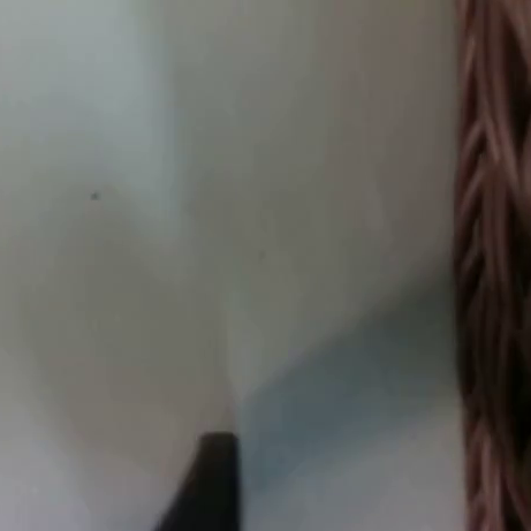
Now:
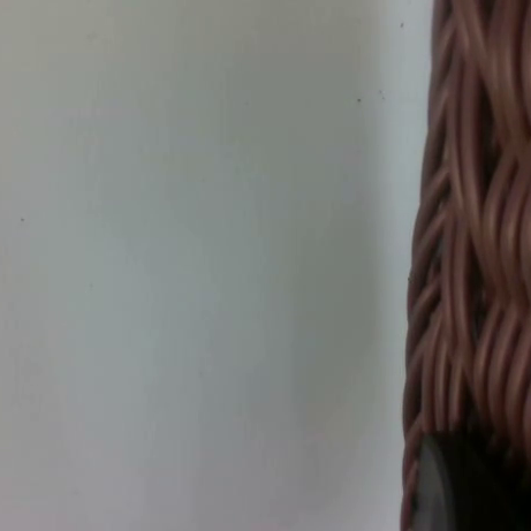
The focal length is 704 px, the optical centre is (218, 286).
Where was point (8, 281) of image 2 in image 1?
out of view
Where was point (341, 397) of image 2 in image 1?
out of view
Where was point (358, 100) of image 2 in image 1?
out of view
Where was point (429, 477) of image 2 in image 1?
on the gripper
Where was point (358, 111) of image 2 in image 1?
out of view
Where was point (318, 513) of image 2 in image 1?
out of view
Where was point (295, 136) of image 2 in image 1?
out of view
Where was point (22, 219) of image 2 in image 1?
out of view
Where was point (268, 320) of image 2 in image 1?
out of view
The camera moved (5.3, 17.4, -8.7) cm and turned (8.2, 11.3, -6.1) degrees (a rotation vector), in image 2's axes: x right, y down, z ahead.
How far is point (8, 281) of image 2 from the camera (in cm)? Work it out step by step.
Match in image 1: out of view, so can't triangulate
Estimated depth ~ 23.1 cm
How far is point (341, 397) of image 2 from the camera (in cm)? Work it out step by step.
Match in image 1: out of view, so can't triangulate
Estimated depth ~ 30.2 cm
